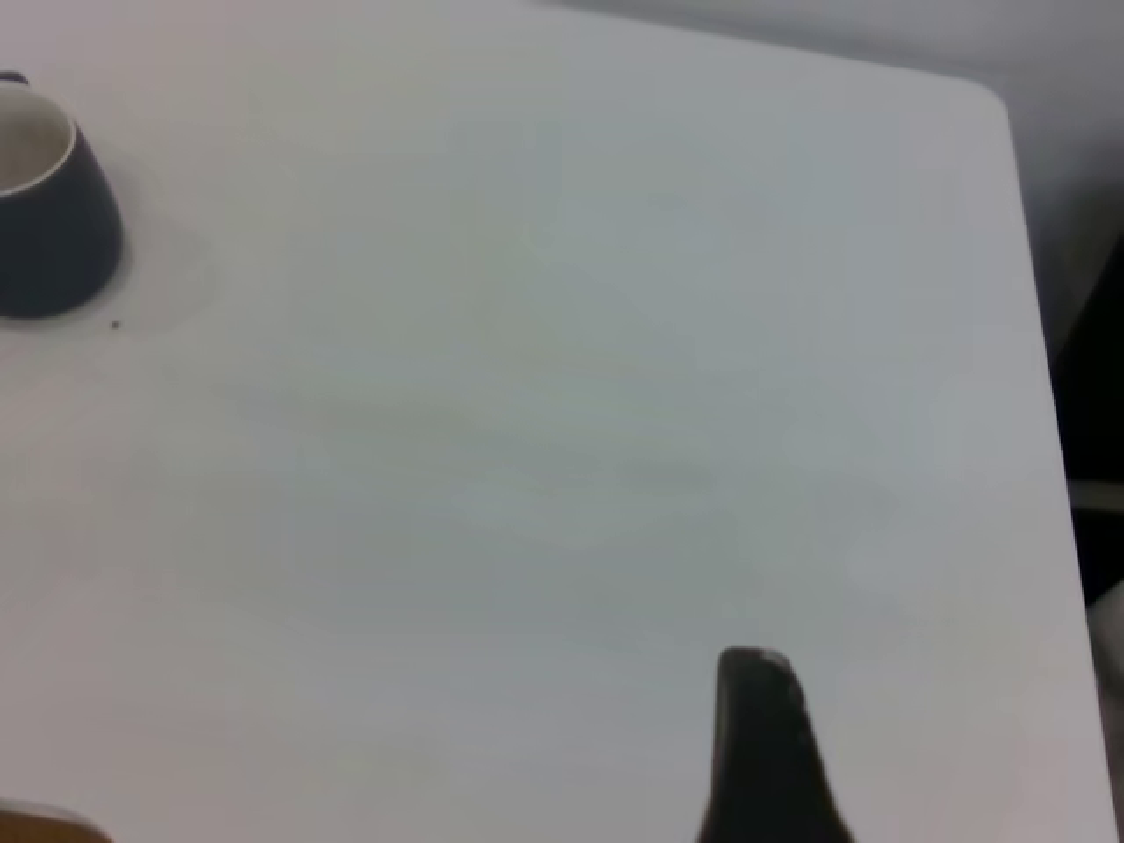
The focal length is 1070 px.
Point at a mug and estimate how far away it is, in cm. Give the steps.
Position in the image: (60, 218)
Endpoints: (61, 108), (61, 313)
Size in the image = 313 - 108 = 205 px
True size ≈ 10.2 cm
Depth = focal length * true size / size in the image = 1070 * 10.2 / 205 = 53.2 cm
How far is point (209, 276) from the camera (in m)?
0.573
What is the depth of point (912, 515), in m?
0.549
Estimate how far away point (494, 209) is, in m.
0.618
